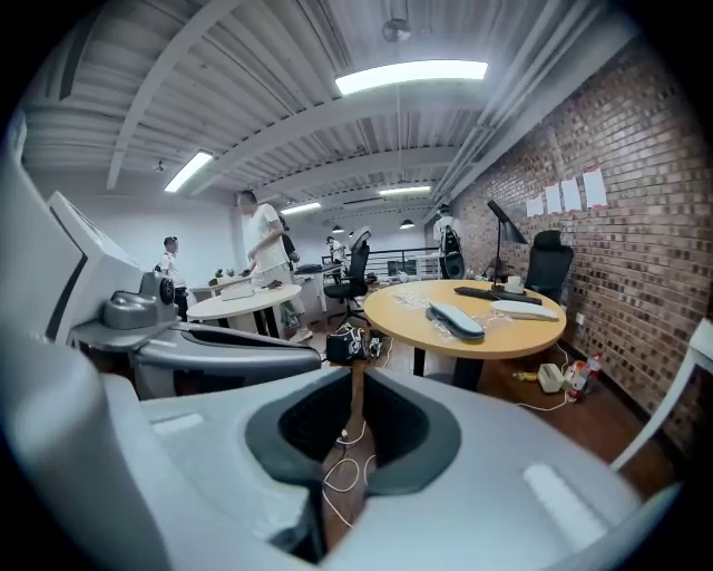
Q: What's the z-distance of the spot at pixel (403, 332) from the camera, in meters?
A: I'd say 0.519 m.
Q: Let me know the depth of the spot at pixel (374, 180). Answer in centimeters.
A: Approximately 415.2 cm.
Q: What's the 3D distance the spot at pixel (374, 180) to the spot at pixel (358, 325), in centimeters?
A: About 392.2 cm, straight-line.
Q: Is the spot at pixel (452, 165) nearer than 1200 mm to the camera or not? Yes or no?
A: No.
